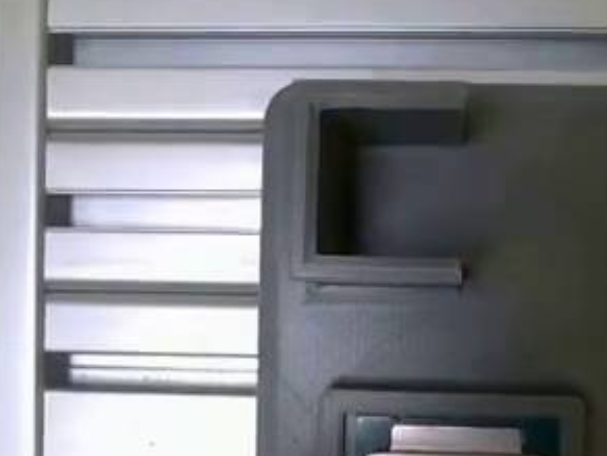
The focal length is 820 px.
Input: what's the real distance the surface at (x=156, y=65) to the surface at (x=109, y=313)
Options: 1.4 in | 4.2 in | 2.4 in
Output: 2.4 in
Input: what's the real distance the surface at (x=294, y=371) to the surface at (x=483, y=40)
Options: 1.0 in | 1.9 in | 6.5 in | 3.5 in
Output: 3.5 in
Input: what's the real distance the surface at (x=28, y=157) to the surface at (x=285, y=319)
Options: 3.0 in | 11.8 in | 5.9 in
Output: 3.0 in
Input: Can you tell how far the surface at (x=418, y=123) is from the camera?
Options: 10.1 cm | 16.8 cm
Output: 16.8 cm
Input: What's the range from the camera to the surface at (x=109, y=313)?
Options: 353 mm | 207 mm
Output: 207 mm
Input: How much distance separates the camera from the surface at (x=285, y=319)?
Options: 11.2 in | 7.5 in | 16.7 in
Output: 7.5 in
